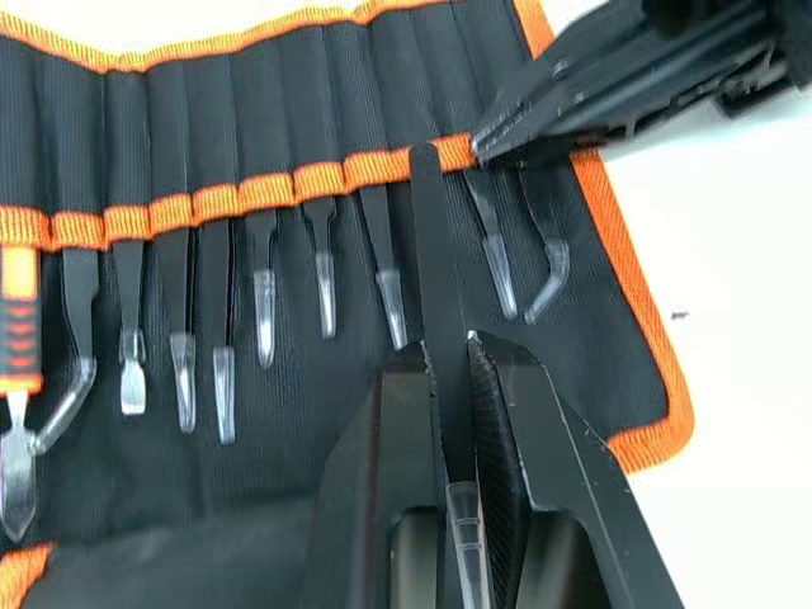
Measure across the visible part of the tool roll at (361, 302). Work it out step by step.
Actual span ≈ 16.7 cm
Edges: (43, 312), (647, 294)
Apparent span = sqrt((647 - 43)^2 + (312 - 294)^2) = 604 px
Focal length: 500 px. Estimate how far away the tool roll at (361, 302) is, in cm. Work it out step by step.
Depth = focal length * actual span / apparent span = 500 * 16.7 / 604 = 13.8 cm
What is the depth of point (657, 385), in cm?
12.7
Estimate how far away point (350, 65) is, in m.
0.162
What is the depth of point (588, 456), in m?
0.064
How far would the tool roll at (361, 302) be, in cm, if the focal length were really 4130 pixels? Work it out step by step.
Depth = focal length * actual span / apparent span = 4130 * 16.7 / 604 = 114.2 cm
